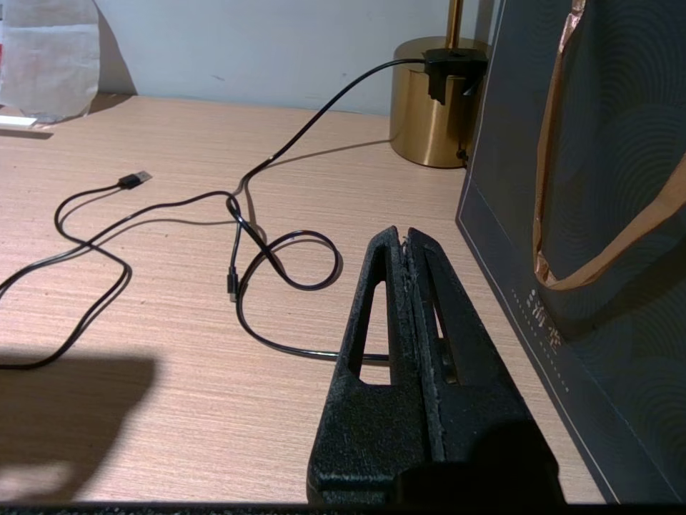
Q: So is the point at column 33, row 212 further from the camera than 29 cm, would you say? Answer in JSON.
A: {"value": true}
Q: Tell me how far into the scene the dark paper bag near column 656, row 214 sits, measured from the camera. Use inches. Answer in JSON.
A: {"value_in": 6.3}
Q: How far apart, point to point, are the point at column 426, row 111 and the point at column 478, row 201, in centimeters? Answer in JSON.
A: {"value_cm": 15.0}
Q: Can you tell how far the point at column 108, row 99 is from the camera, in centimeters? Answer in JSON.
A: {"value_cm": 63.9}
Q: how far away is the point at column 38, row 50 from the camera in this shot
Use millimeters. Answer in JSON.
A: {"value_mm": 533}
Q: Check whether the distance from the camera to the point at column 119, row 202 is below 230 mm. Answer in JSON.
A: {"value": false}
